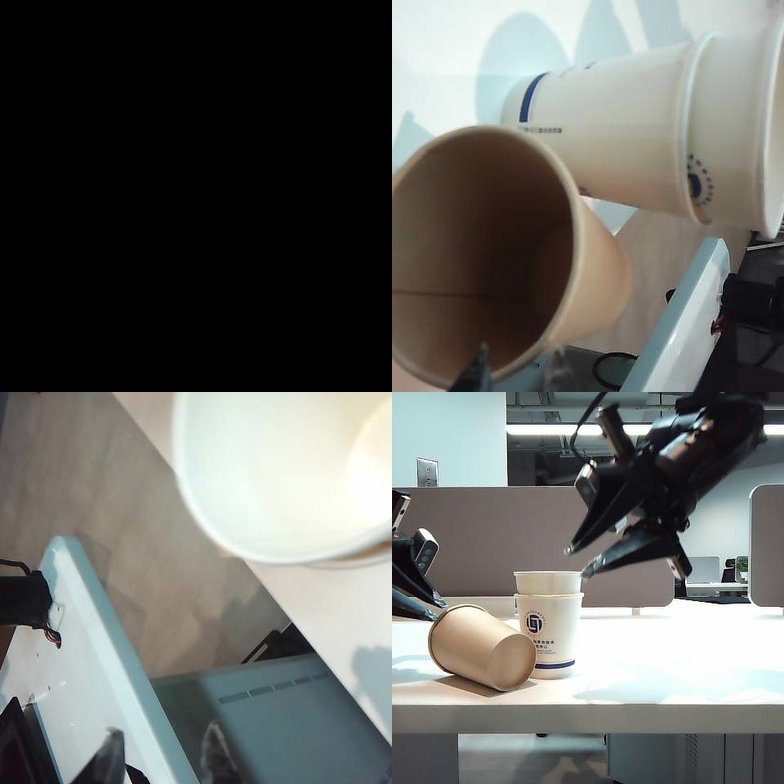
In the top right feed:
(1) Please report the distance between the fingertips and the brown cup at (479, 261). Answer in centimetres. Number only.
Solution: 8.5
